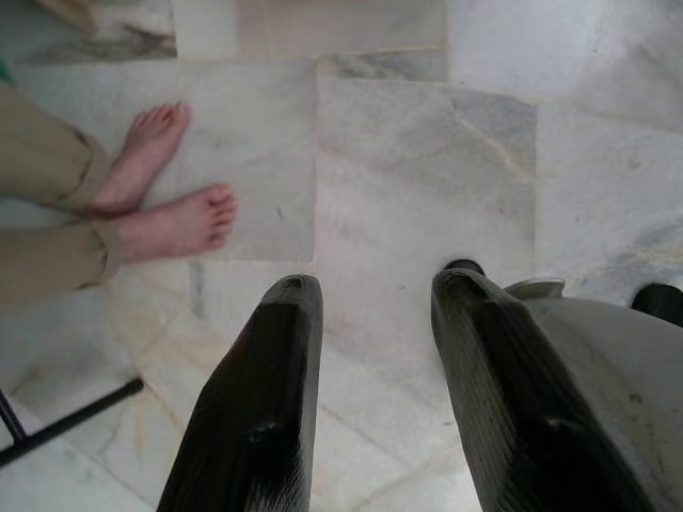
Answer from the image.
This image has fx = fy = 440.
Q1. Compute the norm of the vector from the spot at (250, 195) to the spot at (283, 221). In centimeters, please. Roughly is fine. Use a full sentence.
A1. distance from the spot at (250, 195) to the spot at (283, 221) is roughly 7 centimeters

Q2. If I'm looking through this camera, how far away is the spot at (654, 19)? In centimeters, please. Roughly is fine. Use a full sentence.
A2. In this image, the depth of the spot at (654, 19) is roughly 61 centimeters.

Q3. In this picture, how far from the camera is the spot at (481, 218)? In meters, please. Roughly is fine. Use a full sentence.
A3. From where the picture was taken, the spot at (481, 218) is about 0.64 meters away.

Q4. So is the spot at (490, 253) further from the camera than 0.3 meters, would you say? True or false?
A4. true

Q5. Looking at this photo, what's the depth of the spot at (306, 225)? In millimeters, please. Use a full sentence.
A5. Measured from the camera, the spot at (306, 225) is 682 millimeters away.

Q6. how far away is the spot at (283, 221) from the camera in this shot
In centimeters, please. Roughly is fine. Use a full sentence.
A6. Relative to the camera, the spot at (283, 221) sits at a depth of 69 centimeters.

